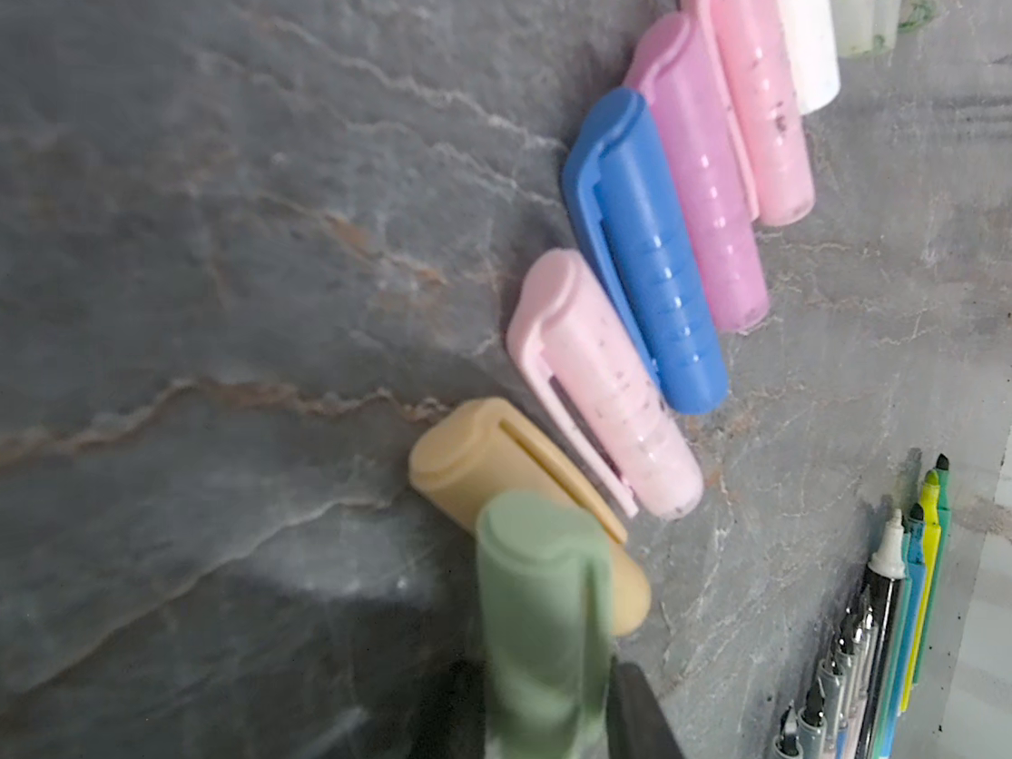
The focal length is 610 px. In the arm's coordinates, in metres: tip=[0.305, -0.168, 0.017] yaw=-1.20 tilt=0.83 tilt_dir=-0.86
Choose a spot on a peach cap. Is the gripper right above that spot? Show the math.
Peach cap: at (481, 462)
Where the gripper would land: (536, 693)
Error right in the picture ~ -0.009 m
Error up in the picture ~ 0.038 m
Picture right, in the arm's axes = (cos(yaw), sin(yaw)) = (cos(-1.20), sin(-1.20)) = (0.362, -0.932)
Picture up, in the arm's axes = (-sin(yaw), cos(yaw)) = (0.932, 0.362)
Move = error right * picture right + error up * picture up = -0.009 * (0.362, -0.932) + 0.038 * (0.932, 0.362) = (0.032, 0.022) m
New position = tip + move = (0.305, -0.168) + (0.032, 0.022) = (0.337, -0.146) m
Distance to move = sqrt(0.032**2 + 0.022**2) = 0.039 m
Lined up (within 0.02 m)? 0.039 >= 0.02, so no
